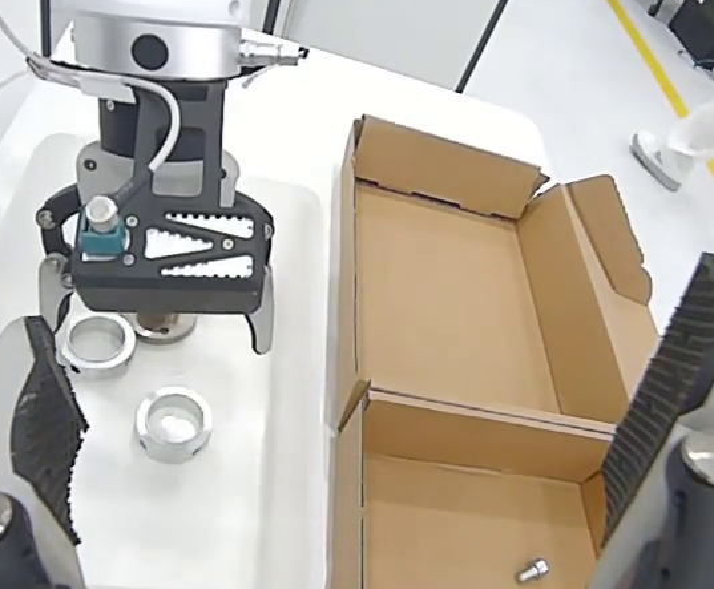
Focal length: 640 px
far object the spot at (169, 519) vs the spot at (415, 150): the spot at (415, 150)
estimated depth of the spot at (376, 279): 0.581 m
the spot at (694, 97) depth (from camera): 3.064 m
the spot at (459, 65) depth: 1.140 m
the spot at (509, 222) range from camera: 0.705 m
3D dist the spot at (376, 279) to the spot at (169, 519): 0.270 m
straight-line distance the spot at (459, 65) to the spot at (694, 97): 2.497 m
